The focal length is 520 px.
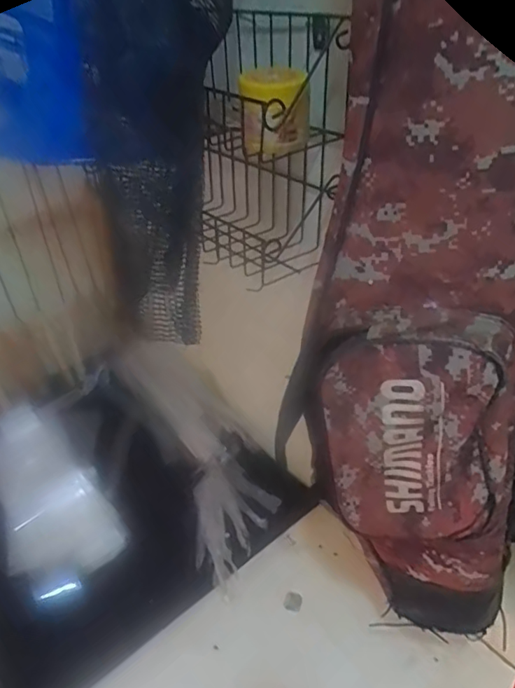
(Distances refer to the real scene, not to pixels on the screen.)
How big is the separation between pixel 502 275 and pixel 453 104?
0.398 ft

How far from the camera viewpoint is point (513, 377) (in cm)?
41.2

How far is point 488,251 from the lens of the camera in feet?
1.20

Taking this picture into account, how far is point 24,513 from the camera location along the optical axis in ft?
2.67

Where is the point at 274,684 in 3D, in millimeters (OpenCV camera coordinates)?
(21, 426, 655)

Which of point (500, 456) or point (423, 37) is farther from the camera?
point (500, 456)

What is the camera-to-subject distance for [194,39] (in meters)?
0.54

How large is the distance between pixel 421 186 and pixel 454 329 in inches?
4.28

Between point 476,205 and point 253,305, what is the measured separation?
53.0 cm

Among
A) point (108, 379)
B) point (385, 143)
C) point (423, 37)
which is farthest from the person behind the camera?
point (108, 379)

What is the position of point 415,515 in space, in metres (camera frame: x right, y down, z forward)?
(0.145, 0.157, 0.480)

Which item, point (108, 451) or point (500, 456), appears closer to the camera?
point (500, 456)

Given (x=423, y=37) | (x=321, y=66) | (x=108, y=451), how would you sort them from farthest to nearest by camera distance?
(x=108, y=451) → (x=321, y=66) → (x=423, y=37)

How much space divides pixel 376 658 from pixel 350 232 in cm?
56.0

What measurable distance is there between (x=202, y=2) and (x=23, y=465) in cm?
71.4

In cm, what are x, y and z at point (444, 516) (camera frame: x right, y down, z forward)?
(16.9, 15.6, 47.3)

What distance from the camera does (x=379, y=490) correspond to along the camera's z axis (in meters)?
0.47

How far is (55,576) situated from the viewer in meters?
0.75

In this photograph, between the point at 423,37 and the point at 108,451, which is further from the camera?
the point at 108,451

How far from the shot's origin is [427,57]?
330mm

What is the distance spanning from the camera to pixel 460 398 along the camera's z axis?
16.09 inches

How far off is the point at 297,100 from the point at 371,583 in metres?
0.64

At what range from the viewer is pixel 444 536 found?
1.574 ft
